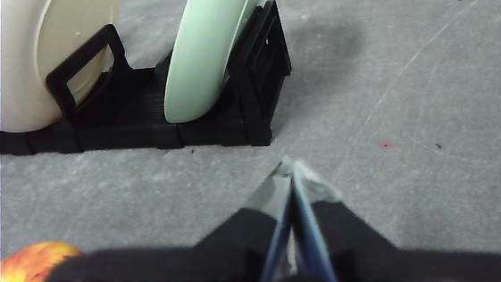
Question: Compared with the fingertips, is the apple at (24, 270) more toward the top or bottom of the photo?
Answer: The apple at (24, 270) is nearer the bottom of the photo than the fingertips.

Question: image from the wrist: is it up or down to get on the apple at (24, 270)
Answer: Shift down.

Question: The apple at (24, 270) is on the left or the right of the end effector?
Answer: Hmm, left.

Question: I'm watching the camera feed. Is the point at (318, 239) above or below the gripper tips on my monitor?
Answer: In the photo, the point at (318, 239) is below the gripper tips.

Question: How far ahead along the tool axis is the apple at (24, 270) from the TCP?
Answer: The apple at (24, 270) is 0.031 metres ahead.

